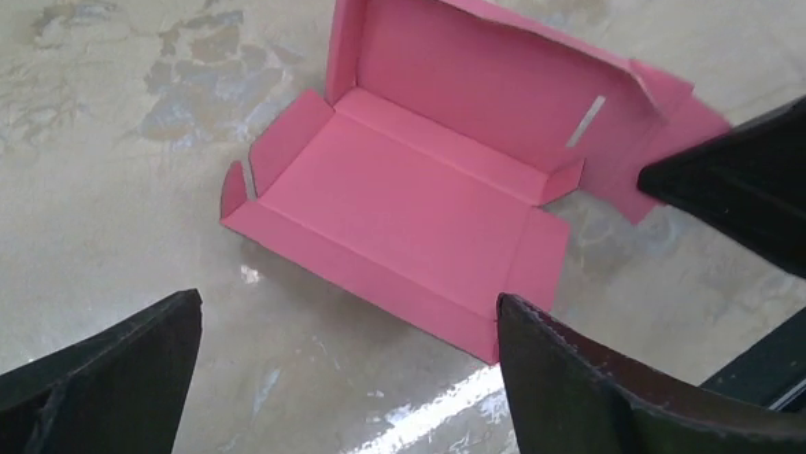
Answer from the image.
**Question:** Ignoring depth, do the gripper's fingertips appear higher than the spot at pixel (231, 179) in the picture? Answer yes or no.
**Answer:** No.

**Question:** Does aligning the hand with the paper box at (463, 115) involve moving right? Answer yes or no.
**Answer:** Yes.

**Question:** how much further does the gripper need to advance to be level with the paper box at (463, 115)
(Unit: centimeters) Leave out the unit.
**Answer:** 14.5

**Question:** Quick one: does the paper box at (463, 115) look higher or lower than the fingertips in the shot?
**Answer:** Higher.

